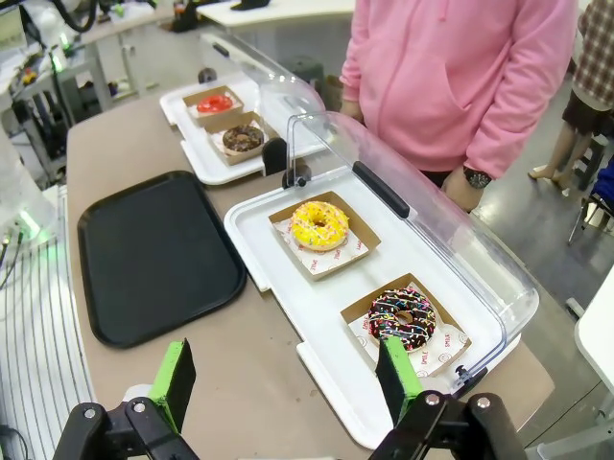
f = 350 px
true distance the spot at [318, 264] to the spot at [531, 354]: 37.3 centimetres
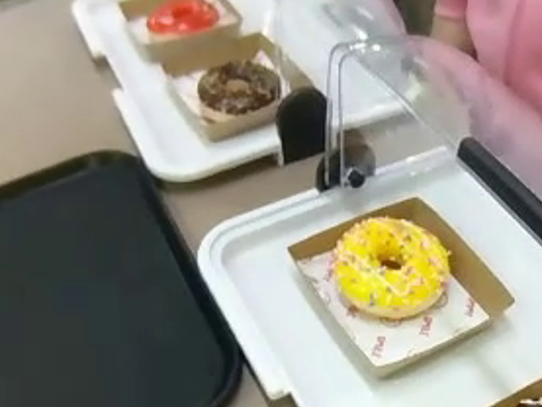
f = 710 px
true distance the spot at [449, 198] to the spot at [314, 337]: 20.4 centimetres
